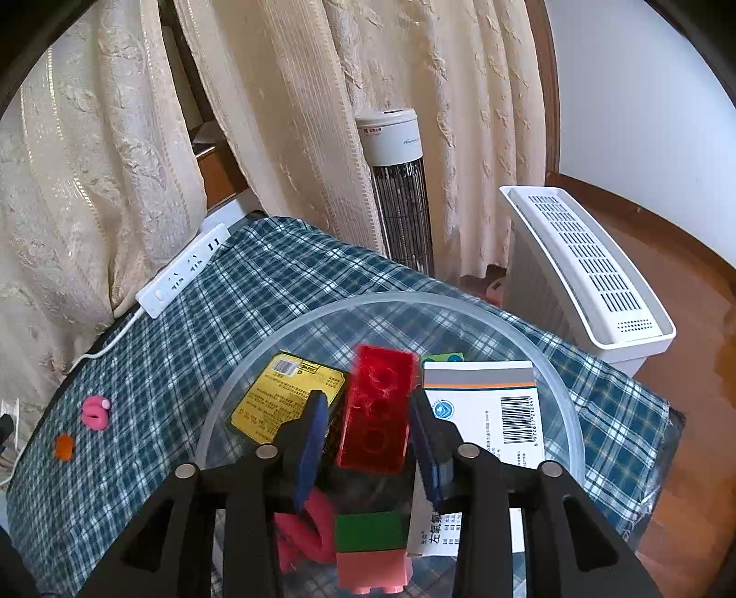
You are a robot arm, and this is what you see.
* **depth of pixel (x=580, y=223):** 47.3 centimetres.
